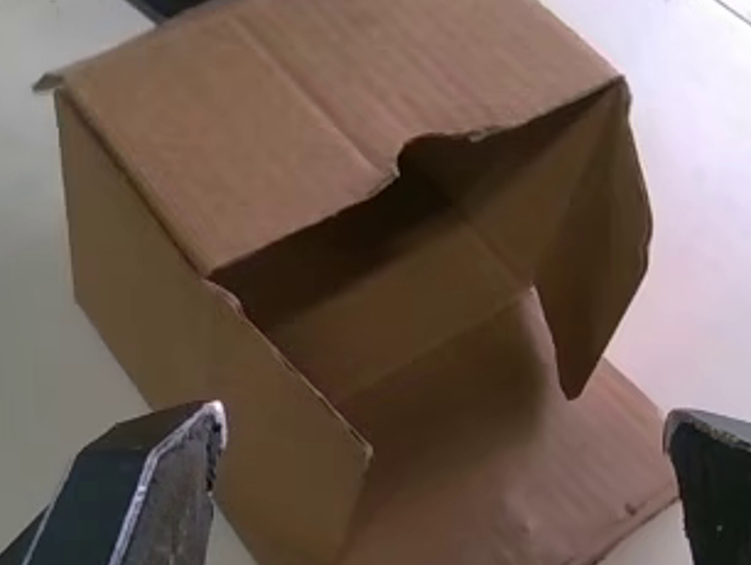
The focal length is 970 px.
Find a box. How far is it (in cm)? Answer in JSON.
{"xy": [300, 131], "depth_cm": 20.3}
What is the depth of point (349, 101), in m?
0.209
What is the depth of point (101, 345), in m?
0.247
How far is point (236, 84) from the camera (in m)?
0.211
